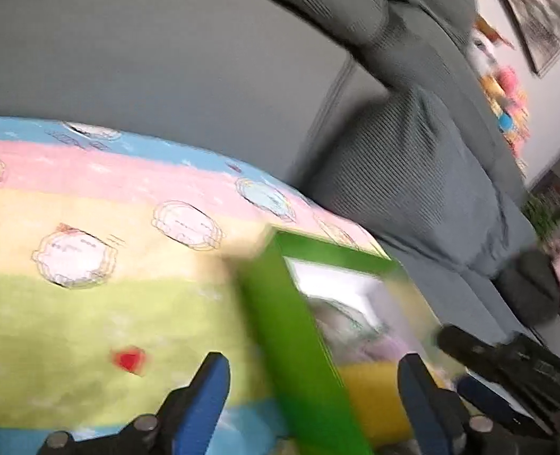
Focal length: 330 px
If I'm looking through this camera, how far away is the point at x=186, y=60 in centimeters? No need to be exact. It's about 47 cm away.
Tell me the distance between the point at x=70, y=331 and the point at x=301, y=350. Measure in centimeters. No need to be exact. approx 18 cm
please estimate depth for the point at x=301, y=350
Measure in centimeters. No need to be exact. 23 cm.
